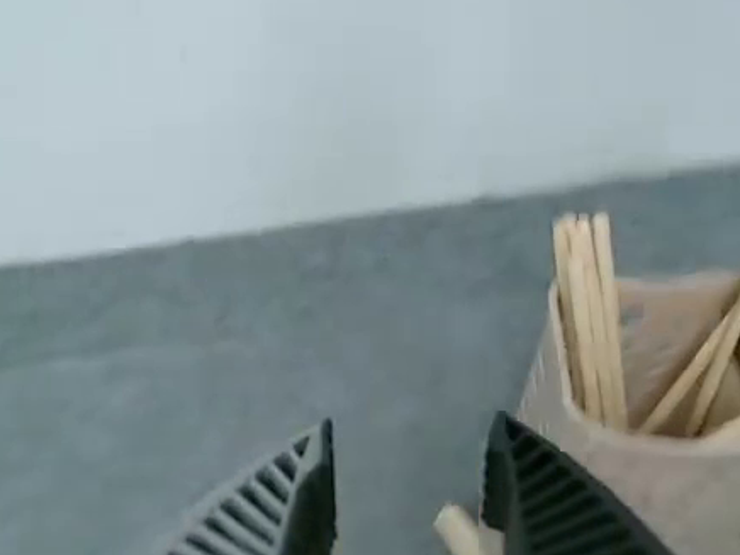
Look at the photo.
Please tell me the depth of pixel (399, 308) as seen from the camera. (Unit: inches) I'd say 19.1 in.
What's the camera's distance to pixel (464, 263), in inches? It's about 20.2 in away.
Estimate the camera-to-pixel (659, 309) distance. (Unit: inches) About 12.1 in from the camera.
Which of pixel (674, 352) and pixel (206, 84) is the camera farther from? Pixel (206, 84) is the farther one.
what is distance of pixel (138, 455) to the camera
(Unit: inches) I'd estimate 16.3 in.
